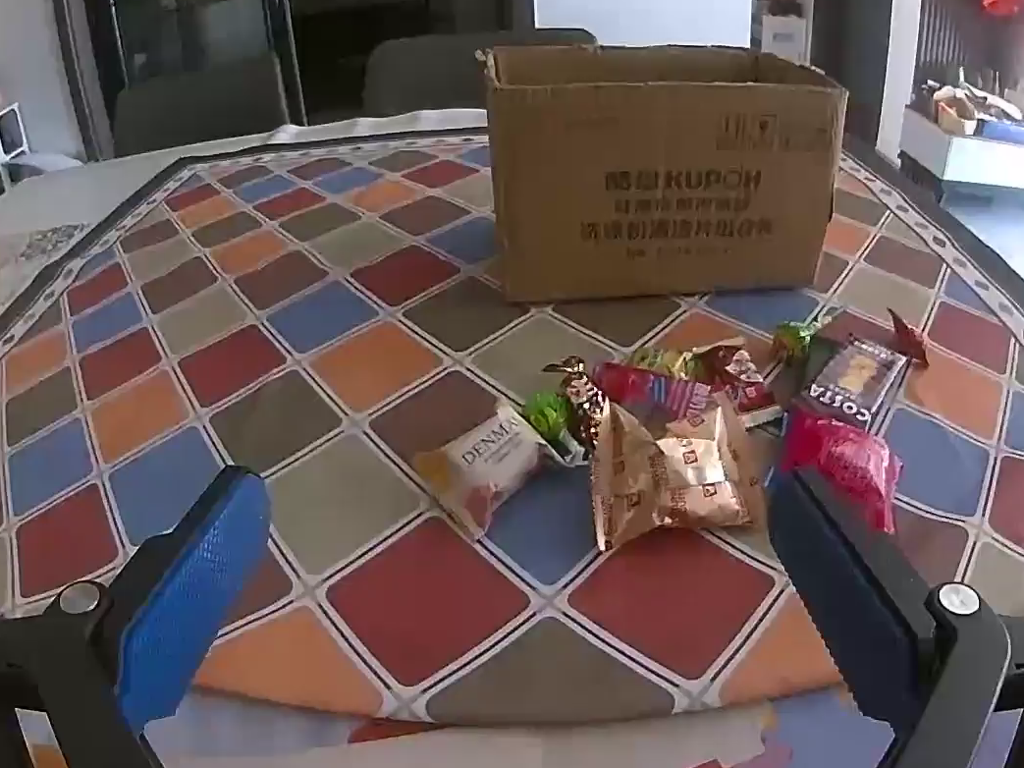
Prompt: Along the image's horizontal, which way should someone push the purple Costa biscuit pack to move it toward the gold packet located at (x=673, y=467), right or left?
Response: left

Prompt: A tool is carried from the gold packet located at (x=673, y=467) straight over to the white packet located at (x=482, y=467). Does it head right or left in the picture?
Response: left

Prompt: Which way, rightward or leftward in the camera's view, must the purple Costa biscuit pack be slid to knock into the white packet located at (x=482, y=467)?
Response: leftward

